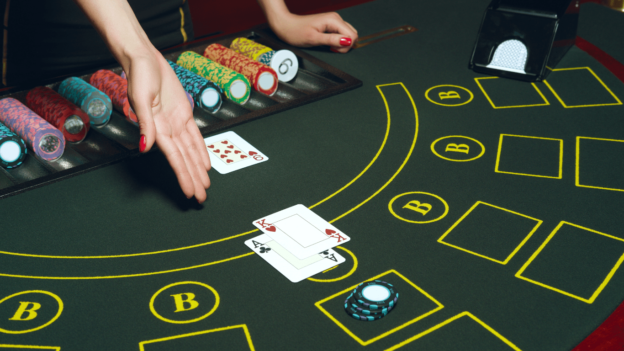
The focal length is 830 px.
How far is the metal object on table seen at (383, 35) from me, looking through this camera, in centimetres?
137.6 centimetres.
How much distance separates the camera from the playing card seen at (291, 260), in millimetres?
829 millimetres.
